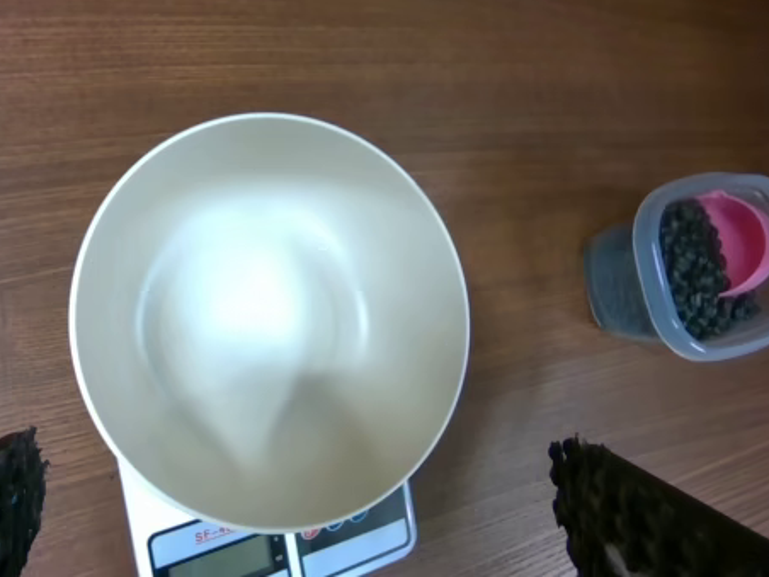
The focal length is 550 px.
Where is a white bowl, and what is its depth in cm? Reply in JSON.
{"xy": [271, 314], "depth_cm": 28.9}
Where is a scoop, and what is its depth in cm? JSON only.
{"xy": [756, 251], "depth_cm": 38.5}
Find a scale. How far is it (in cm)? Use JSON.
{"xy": [184, 548], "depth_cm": 26.9}
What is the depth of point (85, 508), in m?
0.276
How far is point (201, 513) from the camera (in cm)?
19.8
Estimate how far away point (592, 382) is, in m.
0.403
